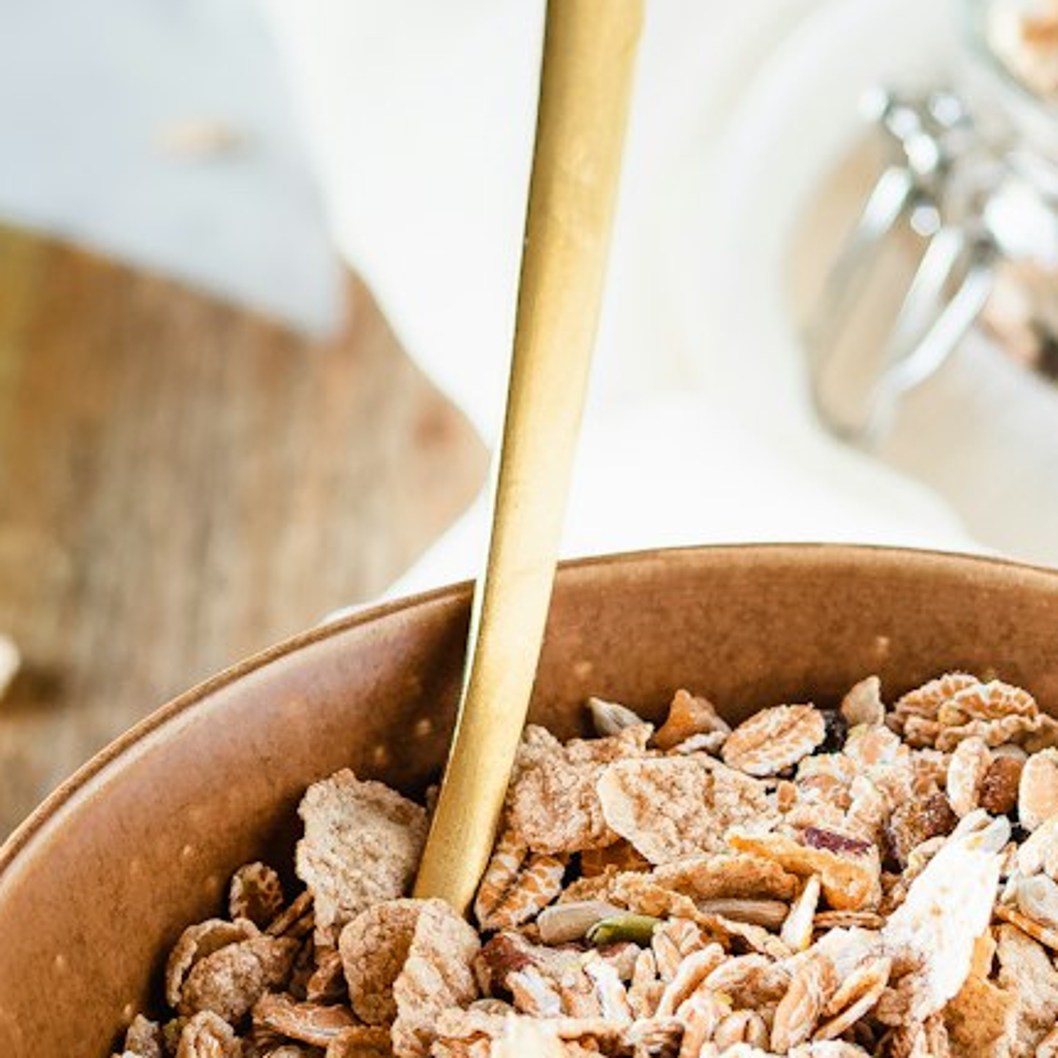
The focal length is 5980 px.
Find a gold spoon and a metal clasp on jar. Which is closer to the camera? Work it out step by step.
Gold spoon: pixel (563, 202), depth ≈ 54.7 cm
Metal clasp on jar: pixel (897, 283), depth ≈ 69.2 cm
Compare the depths: 54.7 < 69.2
Closer: gold spoon
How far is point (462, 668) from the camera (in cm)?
54.9
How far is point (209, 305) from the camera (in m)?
0.706
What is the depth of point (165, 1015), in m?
0.527
